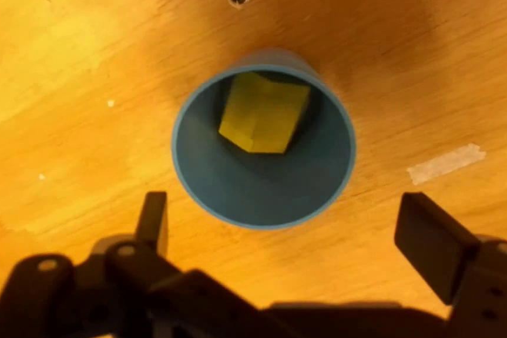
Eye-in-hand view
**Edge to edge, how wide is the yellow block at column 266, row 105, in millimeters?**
The real width of the yellow block at column 266, row 105 is roughly 39 mm.

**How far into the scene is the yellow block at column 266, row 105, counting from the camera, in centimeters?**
In camera coordinates, the yellow block at column 266, row 105 has a depth of 22.3 cm.

